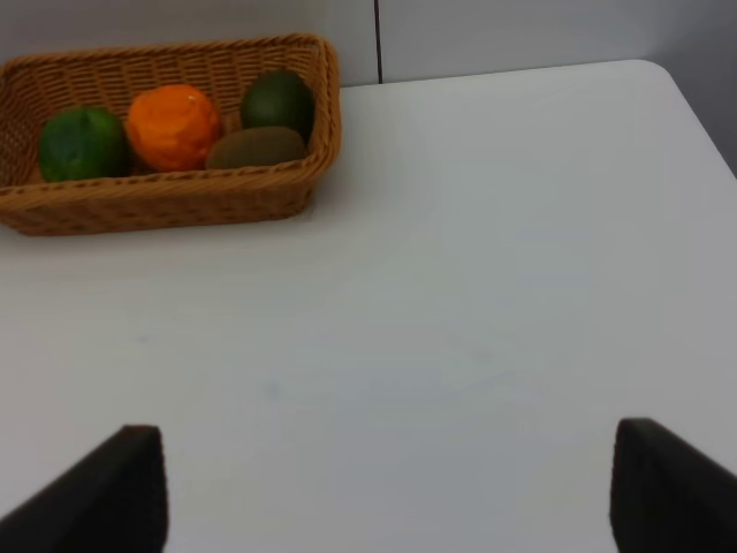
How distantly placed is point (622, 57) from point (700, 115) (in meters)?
0.13

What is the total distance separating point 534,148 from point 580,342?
0.20 meters

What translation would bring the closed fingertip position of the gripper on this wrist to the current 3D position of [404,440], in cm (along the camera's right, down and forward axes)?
(1.7, 6.6, 29.6)

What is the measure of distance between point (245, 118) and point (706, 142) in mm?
382

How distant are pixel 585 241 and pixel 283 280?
223mm

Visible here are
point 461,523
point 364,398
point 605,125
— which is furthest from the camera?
point 605,125

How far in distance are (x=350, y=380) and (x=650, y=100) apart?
394 mm

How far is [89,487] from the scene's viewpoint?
3.69 inches

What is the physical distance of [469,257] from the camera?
51.3 centimetres

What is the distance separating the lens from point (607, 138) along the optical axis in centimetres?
60.0

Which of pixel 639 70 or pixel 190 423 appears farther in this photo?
pixel 639 70

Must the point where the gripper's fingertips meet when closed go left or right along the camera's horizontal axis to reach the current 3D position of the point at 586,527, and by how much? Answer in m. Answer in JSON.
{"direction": "right", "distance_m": 0.113}

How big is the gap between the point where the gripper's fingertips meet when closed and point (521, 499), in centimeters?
29.7

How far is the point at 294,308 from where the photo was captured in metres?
0.49

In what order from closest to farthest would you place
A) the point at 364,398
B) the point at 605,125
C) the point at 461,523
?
the point at 461,523, the point at 364,398, the point at 605,125

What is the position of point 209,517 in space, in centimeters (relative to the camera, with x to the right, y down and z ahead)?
(-9.0, 13.2, 39.0)

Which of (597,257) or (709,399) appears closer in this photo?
(709,399)

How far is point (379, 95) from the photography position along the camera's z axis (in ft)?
2.16

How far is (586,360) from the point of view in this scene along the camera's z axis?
0.45m

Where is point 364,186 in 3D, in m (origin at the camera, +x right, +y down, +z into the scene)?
(-0.006, -0.075, 0.572)

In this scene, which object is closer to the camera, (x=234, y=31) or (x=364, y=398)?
(x=364, y=398)

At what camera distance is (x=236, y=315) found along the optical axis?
19.09 inches

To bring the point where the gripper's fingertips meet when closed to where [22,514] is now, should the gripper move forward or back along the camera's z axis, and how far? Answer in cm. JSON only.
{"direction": "back", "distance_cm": 3.1}

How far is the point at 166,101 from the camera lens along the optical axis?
1.804 ft

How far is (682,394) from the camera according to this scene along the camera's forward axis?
430 millimetres

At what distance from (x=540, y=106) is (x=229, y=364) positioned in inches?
14.55

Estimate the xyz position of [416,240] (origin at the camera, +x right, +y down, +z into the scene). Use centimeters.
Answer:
(3.4, -2.9, 52.7)
